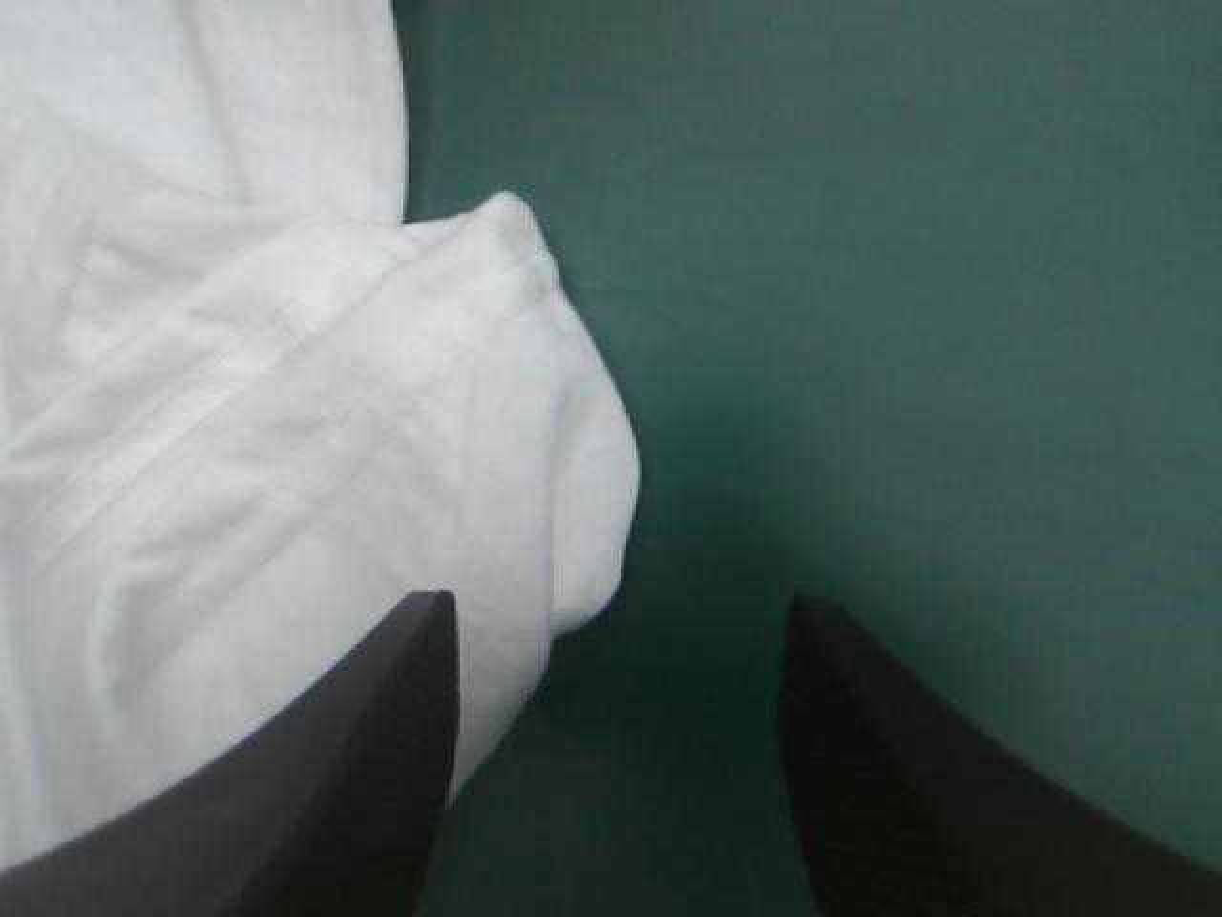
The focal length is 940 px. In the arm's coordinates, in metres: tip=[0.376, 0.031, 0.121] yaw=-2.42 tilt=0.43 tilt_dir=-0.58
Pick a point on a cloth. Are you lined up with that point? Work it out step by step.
Cloth: at (294, 409)
Going straight down, the gripper lands at: (643, 615)
Error right in the picture: about -0.055 m
Error up in the picture: about 0.033 m
Picture right, in the arm's axes = (cos(yaw), sin(yaw)) = (cos(-2.42), sin(-2.42)) = (-0.751, -0.661)
Picture up, in the arm's axes = (-sin(yaw), cos(yaw)) = (0.661, -0.751)
Move = error right * picture right + error up * picture up = -0.055 * (-0.751, -0.661) + 0.033 * (0.661, -0.751) = (0.063, 0.012) m
New position = tip + move = (0.376, 0.031) + (0.063, 0.012) = (0.439, 0.043) m
Length of the move = sqrt(0.063^2 + 0.012^2) = 0.064 m
Lined up (within 0.02 m)? 0.064 >= 0.02, so no
